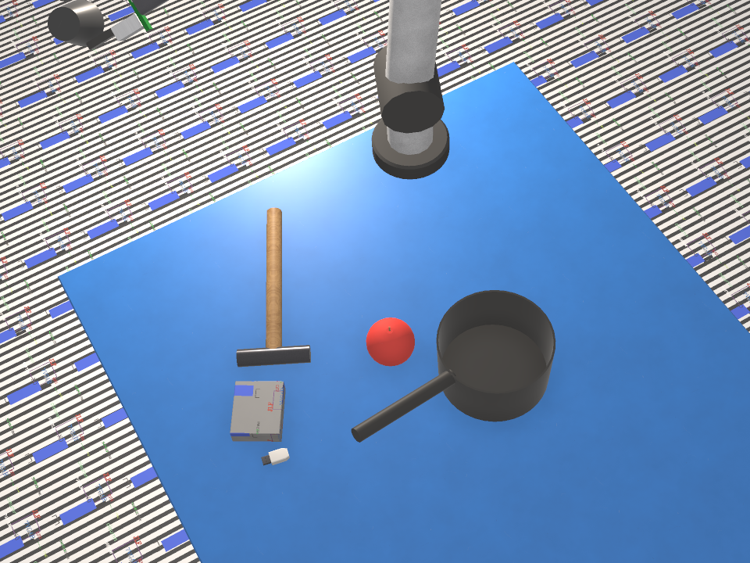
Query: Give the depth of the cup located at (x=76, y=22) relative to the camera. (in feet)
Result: 5.4 feet
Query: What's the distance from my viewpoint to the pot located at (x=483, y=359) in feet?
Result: 5.9 feet
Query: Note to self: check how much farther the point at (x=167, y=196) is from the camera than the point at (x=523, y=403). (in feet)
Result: 3.7 feet
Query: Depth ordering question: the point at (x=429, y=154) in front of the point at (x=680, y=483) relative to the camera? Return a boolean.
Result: False
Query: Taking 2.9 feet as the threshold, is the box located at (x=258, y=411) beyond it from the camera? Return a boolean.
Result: True
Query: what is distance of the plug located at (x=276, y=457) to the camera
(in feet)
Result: 5.6 feet
